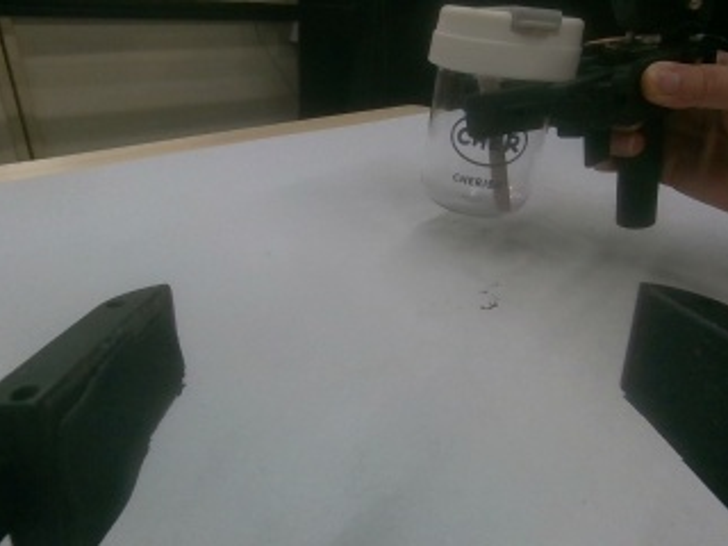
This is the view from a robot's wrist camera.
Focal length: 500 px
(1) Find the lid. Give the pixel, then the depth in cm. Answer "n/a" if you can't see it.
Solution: (x=506, y=37), 25.0 centimeters
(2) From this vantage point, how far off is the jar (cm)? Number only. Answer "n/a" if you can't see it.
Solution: 28.9
